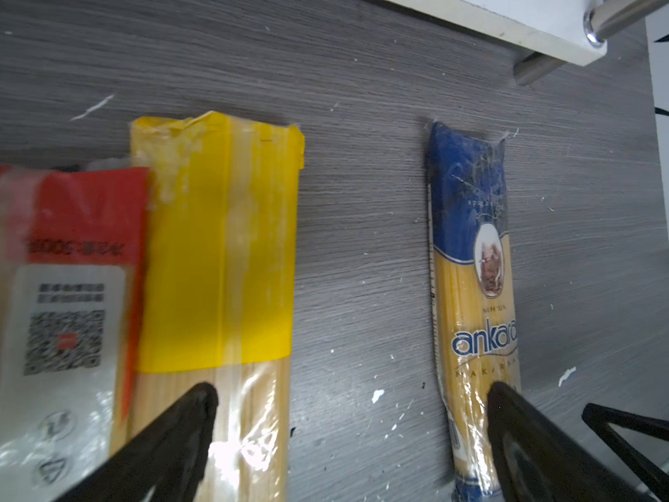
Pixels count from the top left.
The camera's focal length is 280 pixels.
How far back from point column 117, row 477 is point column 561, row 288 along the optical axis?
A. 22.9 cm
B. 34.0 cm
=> A. 22.9 cm
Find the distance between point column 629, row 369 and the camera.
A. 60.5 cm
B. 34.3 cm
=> B. 34.3 cm
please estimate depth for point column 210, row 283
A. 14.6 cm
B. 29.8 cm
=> A. 14.6 cm
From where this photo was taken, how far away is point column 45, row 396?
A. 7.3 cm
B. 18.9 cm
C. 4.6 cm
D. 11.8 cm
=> D. 11.8 cm
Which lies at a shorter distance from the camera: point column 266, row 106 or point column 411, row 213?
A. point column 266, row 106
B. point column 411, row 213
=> A. point column 266, row 106
